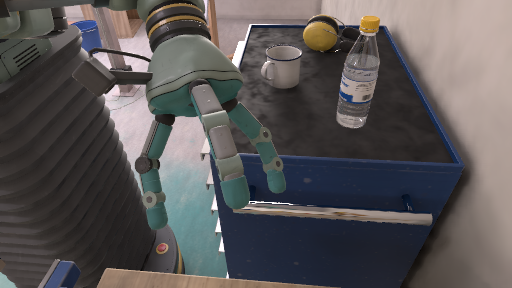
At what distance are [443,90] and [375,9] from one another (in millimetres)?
742

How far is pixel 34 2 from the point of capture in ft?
0.88

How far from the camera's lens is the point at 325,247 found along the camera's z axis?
76.5 centimetres

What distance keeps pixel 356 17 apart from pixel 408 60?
87.5 cm

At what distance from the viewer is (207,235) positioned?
160.2 centimetres

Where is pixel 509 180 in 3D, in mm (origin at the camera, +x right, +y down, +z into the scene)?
(380, 55, 484)

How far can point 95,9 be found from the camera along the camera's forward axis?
2.22 metres

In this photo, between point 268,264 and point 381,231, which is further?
point 268,264

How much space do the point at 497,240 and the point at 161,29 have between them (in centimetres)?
57.0

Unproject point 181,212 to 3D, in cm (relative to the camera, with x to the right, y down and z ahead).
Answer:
(-39.6, 36.4, 171.5)

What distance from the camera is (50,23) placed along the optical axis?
532 mm

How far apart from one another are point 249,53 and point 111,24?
1.83 meters

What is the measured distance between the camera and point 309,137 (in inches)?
25.71

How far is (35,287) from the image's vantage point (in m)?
0.94

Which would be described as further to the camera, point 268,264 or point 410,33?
point 410,33

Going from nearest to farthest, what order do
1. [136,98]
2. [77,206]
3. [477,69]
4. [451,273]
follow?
[477,69] → [451,273] → [77,206] → [136,98]

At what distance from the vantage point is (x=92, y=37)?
125.16 inches

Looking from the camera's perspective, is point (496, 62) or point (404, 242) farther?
point (404, 242)

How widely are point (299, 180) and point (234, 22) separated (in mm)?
3605

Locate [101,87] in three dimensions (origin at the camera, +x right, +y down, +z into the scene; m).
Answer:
(-0.118, -0.043, 0.245)

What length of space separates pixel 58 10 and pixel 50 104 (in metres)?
0.24

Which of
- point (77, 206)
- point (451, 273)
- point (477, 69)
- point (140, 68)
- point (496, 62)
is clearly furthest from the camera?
point (140, 68)

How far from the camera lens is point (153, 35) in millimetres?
296
